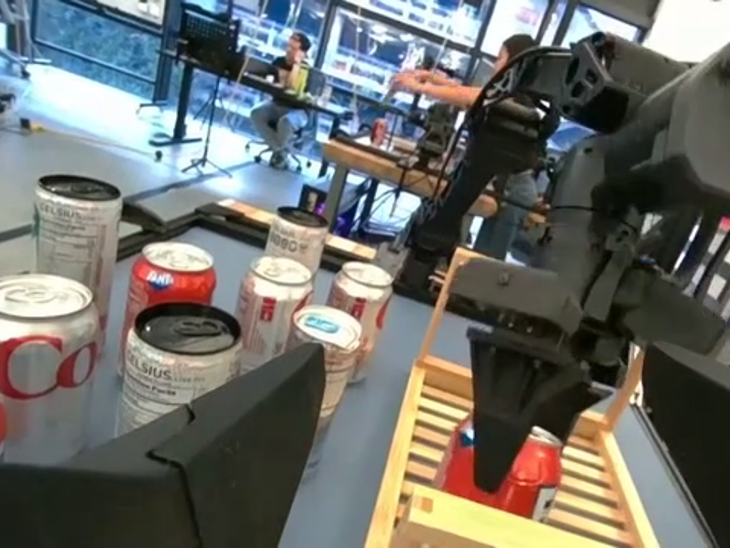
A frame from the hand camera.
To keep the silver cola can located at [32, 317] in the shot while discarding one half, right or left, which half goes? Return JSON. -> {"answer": "right"}
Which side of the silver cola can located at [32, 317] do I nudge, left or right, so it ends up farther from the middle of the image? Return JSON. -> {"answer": "right"}
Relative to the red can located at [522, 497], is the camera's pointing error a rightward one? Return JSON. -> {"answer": "no"}
